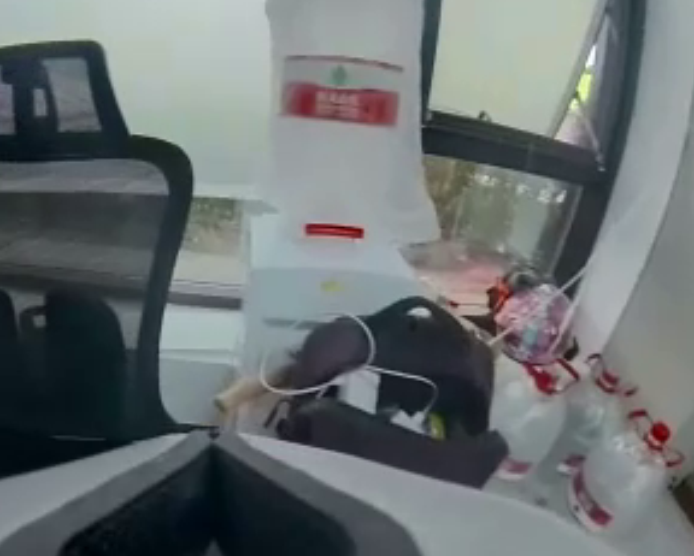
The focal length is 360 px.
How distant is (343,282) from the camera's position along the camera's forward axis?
2.086 ft

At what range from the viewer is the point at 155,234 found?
1.608 ft

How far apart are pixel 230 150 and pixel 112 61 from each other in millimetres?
472

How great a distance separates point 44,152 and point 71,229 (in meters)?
0.128

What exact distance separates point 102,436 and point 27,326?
26.3cm

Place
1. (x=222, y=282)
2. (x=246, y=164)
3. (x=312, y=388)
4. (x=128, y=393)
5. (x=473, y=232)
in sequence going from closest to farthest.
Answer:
(x=312, y=388)
(x=128, y=393)
(x=246, y=164)
(x=222, y=282)
(x=473, y=232)

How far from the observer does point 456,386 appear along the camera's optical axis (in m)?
0.510

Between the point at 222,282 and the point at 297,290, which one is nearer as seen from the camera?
the point at 297,290

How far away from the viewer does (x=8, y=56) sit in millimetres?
311

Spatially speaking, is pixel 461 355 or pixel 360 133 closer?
pixel 461 355

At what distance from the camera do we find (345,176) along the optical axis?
2.010ft

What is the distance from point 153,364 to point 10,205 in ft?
1.166

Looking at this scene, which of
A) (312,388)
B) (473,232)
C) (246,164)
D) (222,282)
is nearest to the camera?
(312,388)

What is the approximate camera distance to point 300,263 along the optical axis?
2.001 ft

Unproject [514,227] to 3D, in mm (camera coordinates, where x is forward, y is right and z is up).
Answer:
(1698, 767, 217)

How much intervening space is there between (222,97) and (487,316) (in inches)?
47.86

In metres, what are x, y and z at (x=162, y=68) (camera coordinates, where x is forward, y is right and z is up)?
(0.881, -0.511, 0.639)

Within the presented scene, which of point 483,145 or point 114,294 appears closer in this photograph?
point 114,294

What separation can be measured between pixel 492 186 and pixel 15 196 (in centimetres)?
164.3

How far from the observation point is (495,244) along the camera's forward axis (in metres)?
1.713

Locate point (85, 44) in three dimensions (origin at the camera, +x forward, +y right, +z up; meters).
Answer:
(0.353, -0.338, 0.334)

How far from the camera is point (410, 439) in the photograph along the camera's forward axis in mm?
401

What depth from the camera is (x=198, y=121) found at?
0.992 metres
